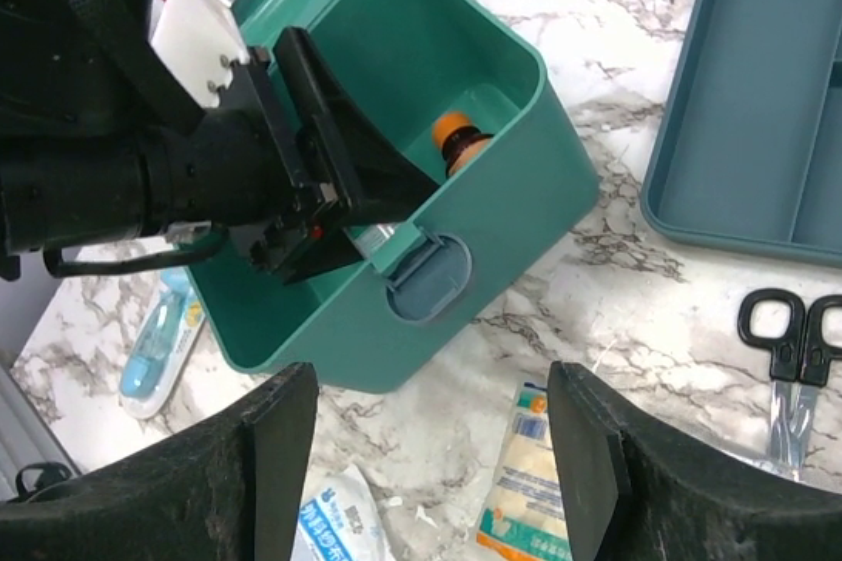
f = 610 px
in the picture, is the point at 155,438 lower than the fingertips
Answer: Yes.
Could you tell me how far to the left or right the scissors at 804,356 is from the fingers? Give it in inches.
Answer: About 7.1 in right.
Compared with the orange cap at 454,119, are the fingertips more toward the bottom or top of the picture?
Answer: The fingertips are closer to the bottom edge than the orange cap at 454,119.
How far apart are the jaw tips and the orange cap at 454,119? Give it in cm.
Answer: Distance is 28.3 cm.
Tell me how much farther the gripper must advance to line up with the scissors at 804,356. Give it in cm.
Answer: 8.5 cm.
